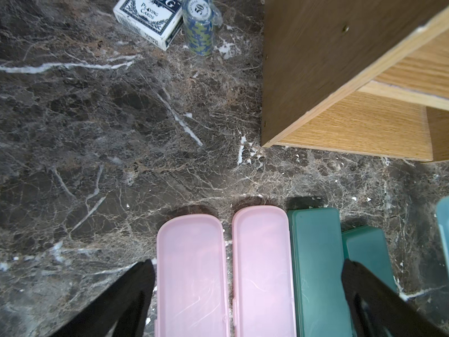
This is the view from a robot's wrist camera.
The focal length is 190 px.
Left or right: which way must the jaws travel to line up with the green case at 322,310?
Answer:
right
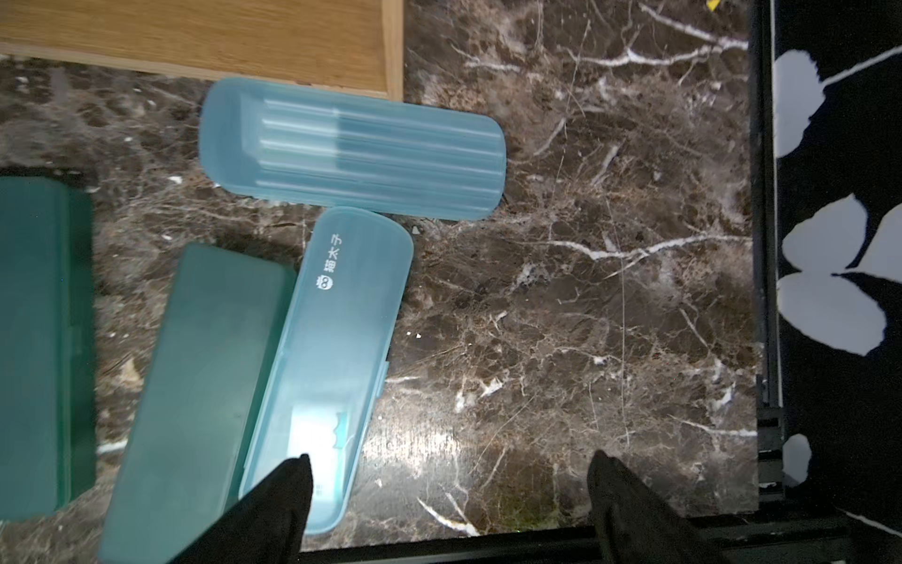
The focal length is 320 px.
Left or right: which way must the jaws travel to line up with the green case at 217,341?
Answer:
left
